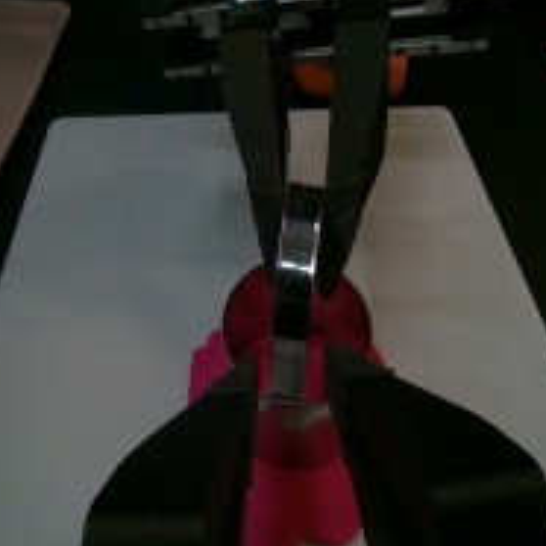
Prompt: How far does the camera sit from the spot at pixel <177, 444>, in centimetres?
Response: 8.8 centimeters.

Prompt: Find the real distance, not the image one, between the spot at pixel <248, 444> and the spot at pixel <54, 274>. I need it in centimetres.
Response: 15.4 centimeters.

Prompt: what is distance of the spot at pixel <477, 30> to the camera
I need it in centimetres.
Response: 17.4 centimeters.

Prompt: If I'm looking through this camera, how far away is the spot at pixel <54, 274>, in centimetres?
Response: 23.2 centimeters.

